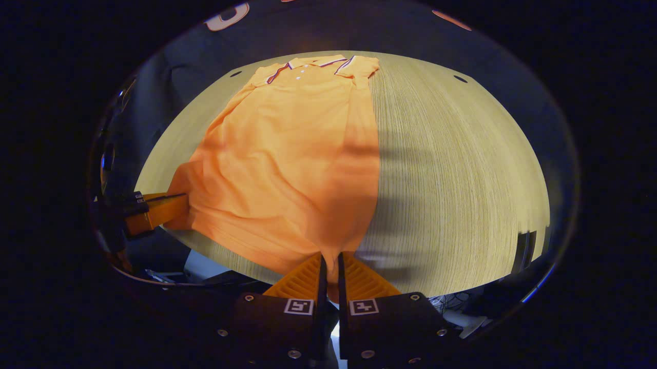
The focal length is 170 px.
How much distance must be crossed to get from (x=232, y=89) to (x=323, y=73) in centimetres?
27.0

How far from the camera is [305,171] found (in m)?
0.17

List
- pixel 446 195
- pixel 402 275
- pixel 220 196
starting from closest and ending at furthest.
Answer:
pixel 402 275 → pixel 446 195 → pixel 220 196

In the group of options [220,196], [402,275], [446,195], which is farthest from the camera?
[220,196]

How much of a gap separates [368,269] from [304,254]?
6.0 centimetres

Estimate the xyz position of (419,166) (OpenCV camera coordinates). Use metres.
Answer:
(0.098, -0.027, 0.160)

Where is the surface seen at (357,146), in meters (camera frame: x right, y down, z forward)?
(0.031, -0.054, 0.176)

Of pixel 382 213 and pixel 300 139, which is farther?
pixel 300 139

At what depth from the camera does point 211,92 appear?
36.5cm

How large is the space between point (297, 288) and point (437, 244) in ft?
0.43

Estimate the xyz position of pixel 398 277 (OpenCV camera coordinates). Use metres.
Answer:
(0.062, 0.091, 0.119)

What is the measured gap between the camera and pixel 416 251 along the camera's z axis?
125mm

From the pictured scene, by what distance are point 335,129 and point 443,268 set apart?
0.706 ft

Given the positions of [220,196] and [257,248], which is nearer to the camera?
[257,248]

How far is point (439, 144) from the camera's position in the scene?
0.17 meters

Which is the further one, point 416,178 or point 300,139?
point 300,139

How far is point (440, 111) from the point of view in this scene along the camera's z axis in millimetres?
198

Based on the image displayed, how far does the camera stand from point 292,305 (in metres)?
0.06

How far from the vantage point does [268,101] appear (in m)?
0.24

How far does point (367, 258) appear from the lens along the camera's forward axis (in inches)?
5.16

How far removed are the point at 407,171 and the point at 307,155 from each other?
11.1 centimetres

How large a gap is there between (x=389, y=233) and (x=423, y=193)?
0.06 m

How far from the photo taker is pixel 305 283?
0.10m
